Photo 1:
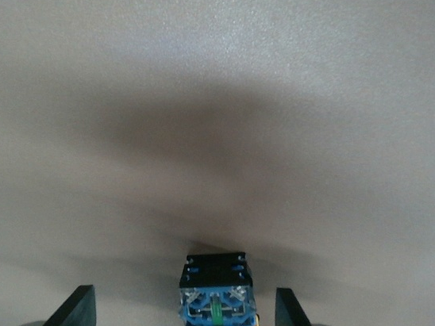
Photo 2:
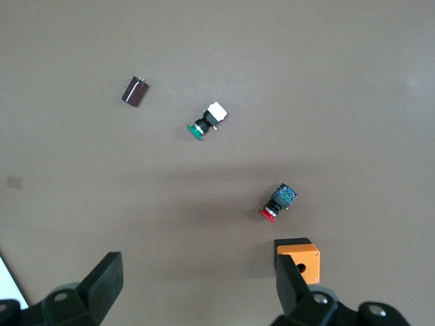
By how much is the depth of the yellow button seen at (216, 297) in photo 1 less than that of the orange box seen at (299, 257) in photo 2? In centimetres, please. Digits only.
37.6

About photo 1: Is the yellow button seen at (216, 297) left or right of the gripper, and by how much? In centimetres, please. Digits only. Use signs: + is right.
+1.5

